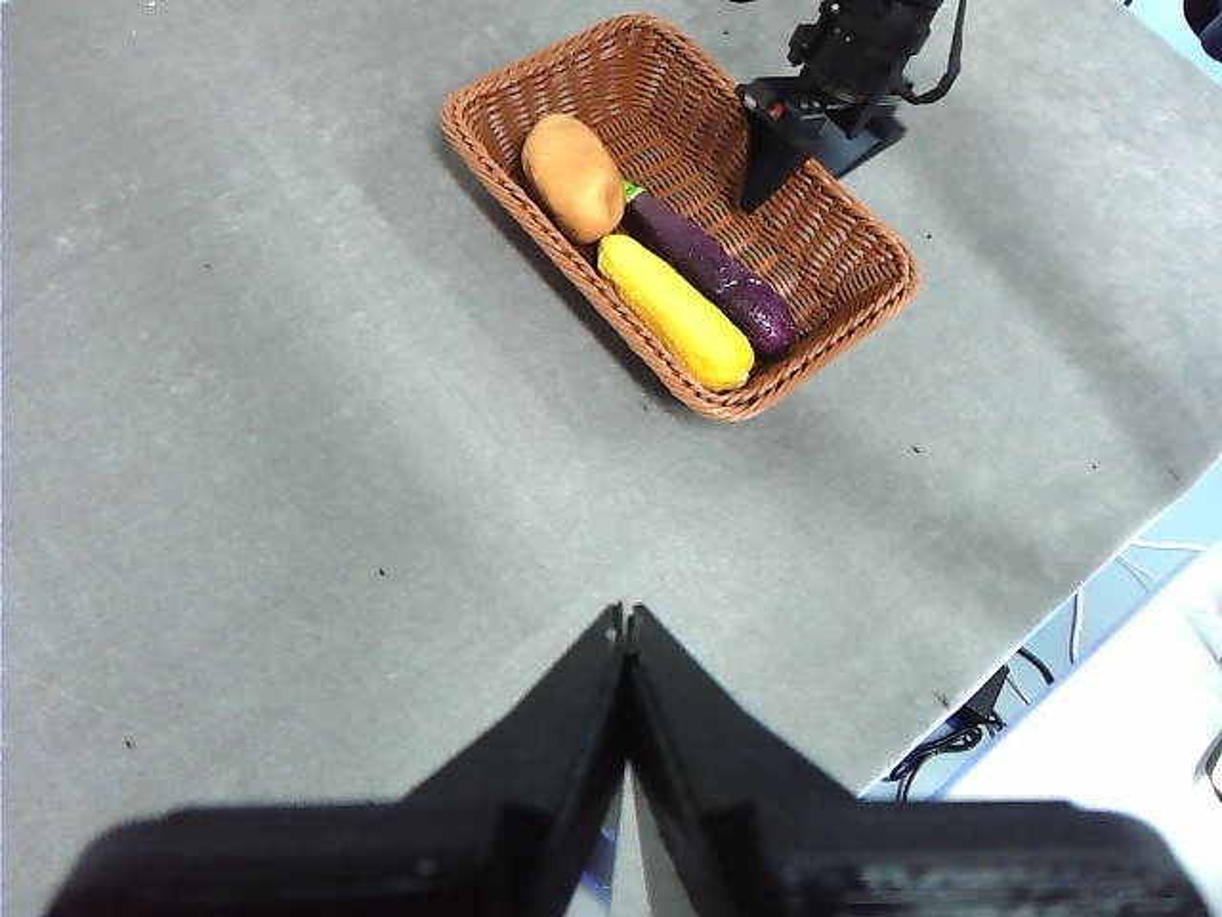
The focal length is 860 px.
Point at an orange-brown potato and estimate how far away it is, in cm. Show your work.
Pixel: (571, 178)
Edge pixels: (535, 125), (614, 231)
Size in pixels = √((614 - 535)² + (231 - 125)²) = 132 px
True size ≈ 9.2 cm
Distance from the camera = focal length × true size / size in pixels = 860 × 9.2 / 132 = 59.9 cm
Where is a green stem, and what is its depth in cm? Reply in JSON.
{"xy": [632, 191], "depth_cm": 59.3}
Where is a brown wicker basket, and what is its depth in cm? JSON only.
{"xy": [802, 354], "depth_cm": 51.9}
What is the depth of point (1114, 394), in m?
0.621
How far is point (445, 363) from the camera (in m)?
0.557
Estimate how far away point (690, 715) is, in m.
0.094
